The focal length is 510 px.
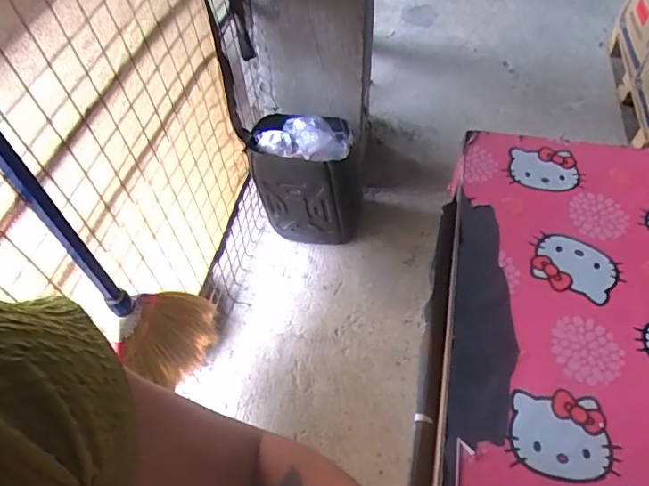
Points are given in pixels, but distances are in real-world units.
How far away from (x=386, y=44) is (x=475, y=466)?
2540 millimetres

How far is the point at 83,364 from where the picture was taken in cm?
23.1

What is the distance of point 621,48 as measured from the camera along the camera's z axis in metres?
2.41

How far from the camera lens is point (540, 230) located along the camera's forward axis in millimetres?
559

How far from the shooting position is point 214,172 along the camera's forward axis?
1.32 m

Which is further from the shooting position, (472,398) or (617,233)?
(617,233)

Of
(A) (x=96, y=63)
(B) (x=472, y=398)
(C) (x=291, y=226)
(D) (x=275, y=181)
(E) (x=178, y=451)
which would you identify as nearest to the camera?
(E) (x=178, y=451)

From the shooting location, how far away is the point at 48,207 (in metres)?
0.73

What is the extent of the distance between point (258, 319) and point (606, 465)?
3.995 feet

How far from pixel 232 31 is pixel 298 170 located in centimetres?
41.1

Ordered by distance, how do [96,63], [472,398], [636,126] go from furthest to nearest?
[636,126]
[96,63]
[472,398]

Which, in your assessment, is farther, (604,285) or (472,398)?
(604,285)

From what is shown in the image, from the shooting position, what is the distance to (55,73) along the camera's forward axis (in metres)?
0.73

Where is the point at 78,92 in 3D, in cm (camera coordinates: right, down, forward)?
(-37.7, -23.2, 78.2)

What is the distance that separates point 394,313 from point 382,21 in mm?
1820

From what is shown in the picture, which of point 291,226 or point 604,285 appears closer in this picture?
point 604,285

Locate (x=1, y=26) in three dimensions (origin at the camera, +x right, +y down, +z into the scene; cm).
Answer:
(-40.3, -27.0, 63.5)

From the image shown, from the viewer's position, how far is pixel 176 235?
116.4 centimetres

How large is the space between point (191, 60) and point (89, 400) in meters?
1.01

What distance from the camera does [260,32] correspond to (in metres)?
1.45

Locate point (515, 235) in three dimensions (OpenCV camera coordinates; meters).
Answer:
(0.208, -0.008, 0.554)

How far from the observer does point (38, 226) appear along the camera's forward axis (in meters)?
0.74

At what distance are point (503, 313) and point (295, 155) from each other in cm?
111.3
